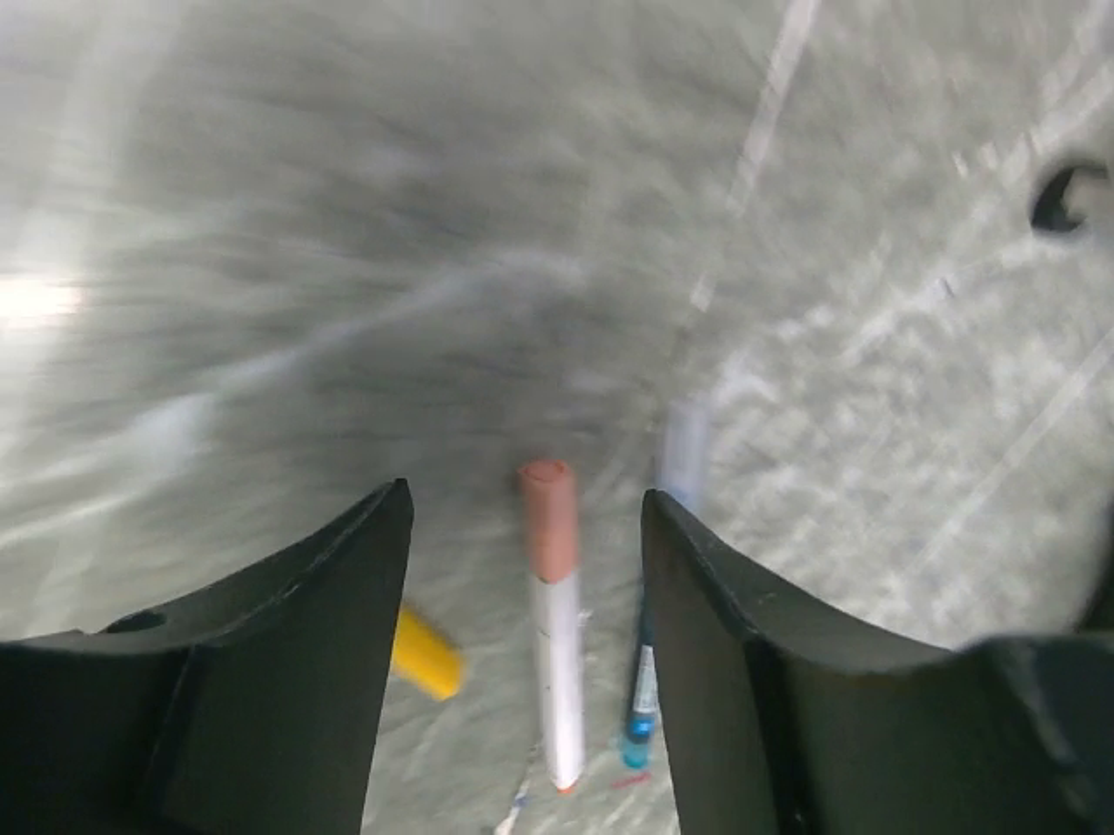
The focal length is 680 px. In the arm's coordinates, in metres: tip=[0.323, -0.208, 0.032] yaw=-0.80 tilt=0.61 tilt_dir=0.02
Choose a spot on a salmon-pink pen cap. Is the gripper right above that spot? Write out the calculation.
Salmon-pink pen cap: pixel (547, 479)
Where the gripper would land: (494, 461)
Gap right in the picture ≈ 0.011 m
Gap up in the picture ≈ -0.003 m
Picture right, in the arm's axes = (cos(yaw), sin(yaw)) = (cos(-0.80), sin(-0.80)) = (0.697, -0.717)
Picture up, in the arm's axes = (-sin(yaw), cos(yaw)) = (0.717, 0.697)
Move = gap right × picture right + gap up × picture up = 0.011 × (0.697, -0.717) + (-0.003) × (0.717, 0.697) = (0.006, -0.010) m
Target = tip + move = (0.323, -0.208) + (0.006, -0.010) = (0.329, -0.218) m
Distance to move = √(0.006² + (-0.010)²) = 0.012 m
Lined up (within 0.02 m)? 0.012 < 0.02, so yes
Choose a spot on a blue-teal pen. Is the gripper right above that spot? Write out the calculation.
Blue-teal pen: pixel (683, 456)
Where the gripper would land: (494, 461)
Gap right in the picture ≈ 0.053 m
Gap up in the picture ≈ -0.008 m
Picture right, in the arm's axes = (cos(yaw), sin(yaw)) = (cos(-0.80), sin(-0.80)) = (0.697, -0.717)
Picture up, in the arm's axes = (-sin(yaw), cos(yaw)) = (0.717, 0.697)
Move = gap right × picture right + gap up × picture up = 0.053 × (0.697, -0.717) + (-0.008) × (0.717, 0.697) = (0.031, -0.044) m
Target = tip + move = (0.323, -0.208) + (0.031, -0.044) = (0.354, -0.252) m
Distance to move = √(0.031² + (-0.044)²) = 0.054 m
Lined up (within 0.02 m)? 0.054 ≥ 0.02, so no
